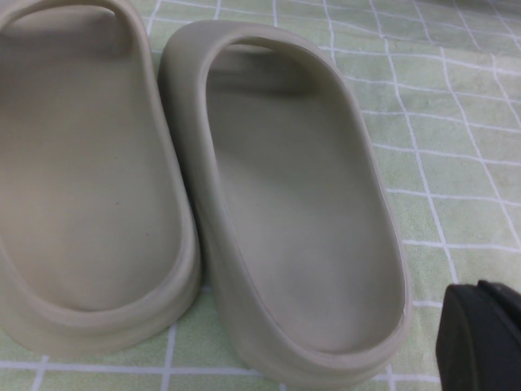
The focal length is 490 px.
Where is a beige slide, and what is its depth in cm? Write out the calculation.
Location: (283, 206)
Endpoints: (198, 223), (377, 176)
Apparent span = √((377 − 198)² + (223 − 176)²) = 185 px
True span ≈ 9.3 cm
Depth = focal length × true span ÷ apparent span = 490 × 9.3 ÷ 185 = 24.6 cm
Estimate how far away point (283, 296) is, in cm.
22.1
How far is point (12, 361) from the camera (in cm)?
19.3
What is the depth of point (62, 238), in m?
0.222
